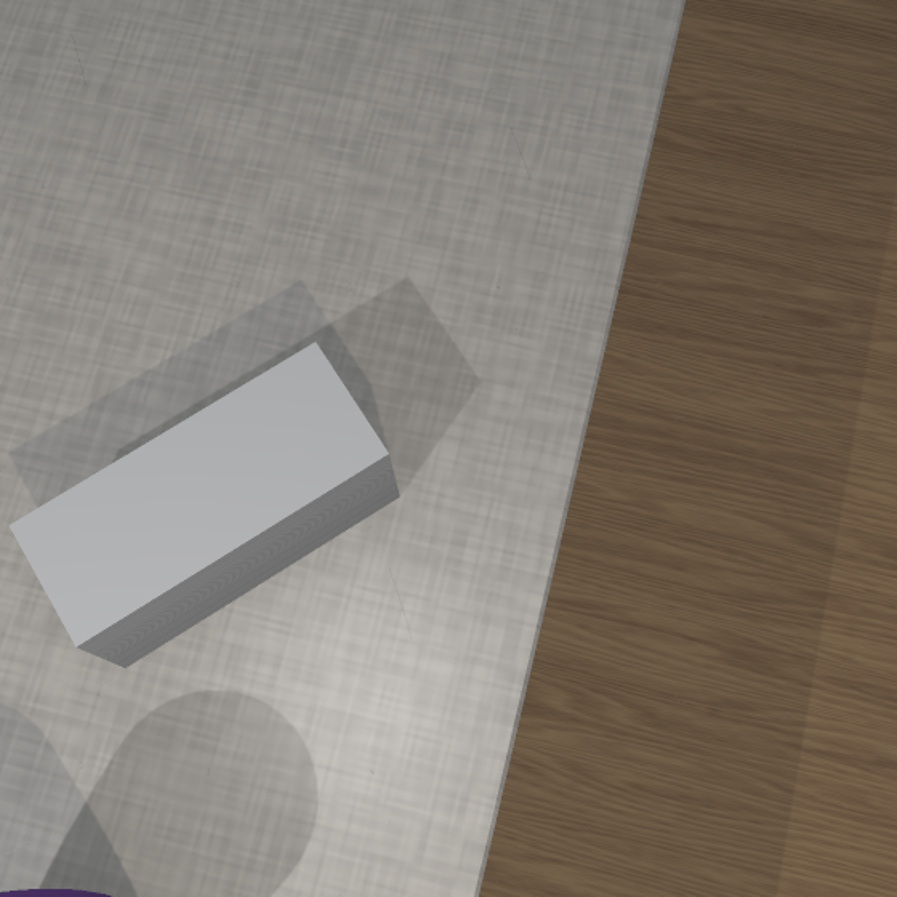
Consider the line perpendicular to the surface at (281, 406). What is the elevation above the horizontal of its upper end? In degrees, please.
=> 90
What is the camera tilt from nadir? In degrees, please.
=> 17
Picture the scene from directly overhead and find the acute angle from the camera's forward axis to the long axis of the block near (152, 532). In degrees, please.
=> 62
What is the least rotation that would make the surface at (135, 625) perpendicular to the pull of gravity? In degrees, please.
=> 90
